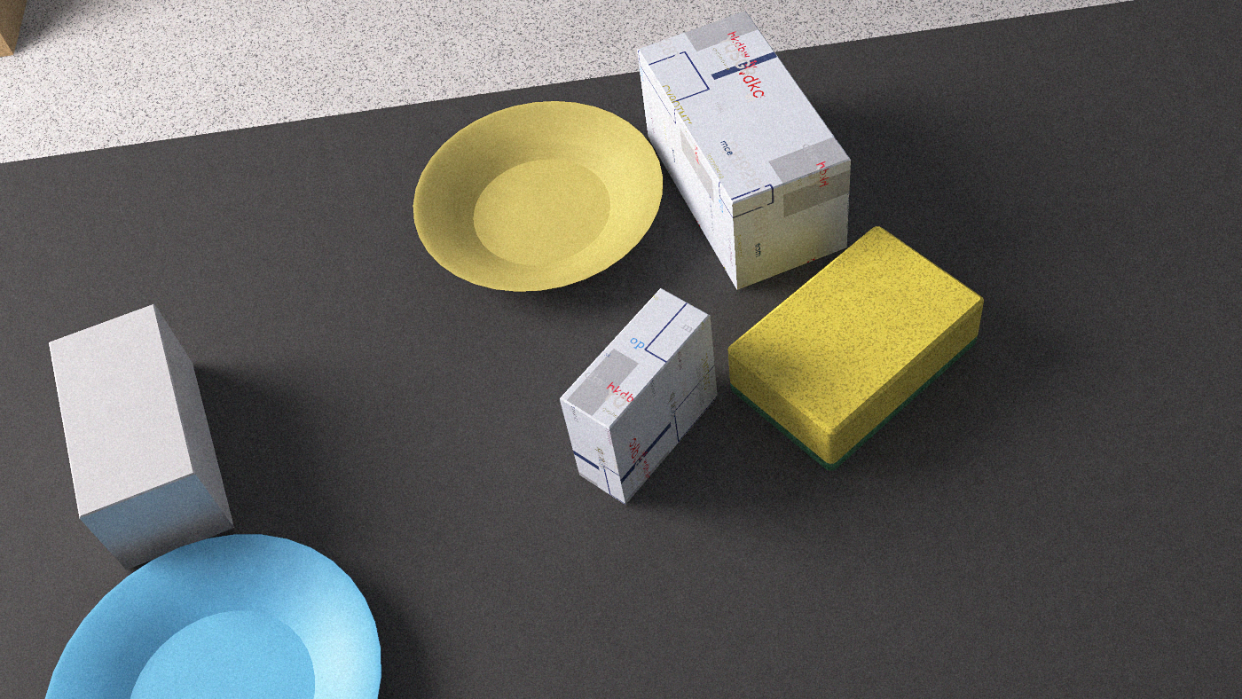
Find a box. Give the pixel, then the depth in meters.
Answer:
(137, 438), 0.673 meters

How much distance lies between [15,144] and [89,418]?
1496 mm

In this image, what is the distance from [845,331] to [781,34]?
4.445 ft

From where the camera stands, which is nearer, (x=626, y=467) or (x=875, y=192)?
(x=626, y=467)

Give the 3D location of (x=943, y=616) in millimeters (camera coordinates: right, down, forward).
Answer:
(151, 125, 636)

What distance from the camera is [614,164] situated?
0.81 meters

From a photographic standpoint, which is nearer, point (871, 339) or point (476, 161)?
point (871, 339)

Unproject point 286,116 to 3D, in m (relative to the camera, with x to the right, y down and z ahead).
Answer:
(-0.485, -0.338, 1.973)

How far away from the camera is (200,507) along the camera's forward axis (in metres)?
0.68

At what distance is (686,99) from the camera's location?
0.74 meters

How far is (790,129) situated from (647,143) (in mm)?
108

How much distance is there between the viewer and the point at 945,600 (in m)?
0.64

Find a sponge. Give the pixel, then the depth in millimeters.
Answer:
[854, 346], 683 millimeters

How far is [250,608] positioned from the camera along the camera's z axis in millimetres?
672

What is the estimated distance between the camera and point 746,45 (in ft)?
2.51

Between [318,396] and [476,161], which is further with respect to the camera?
[476,161]

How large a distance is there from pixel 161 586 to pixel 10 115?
1598 mm

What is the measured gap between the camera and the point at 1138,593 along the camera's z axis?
2.074 ft

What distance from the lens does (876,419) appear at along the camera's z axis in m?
0.68
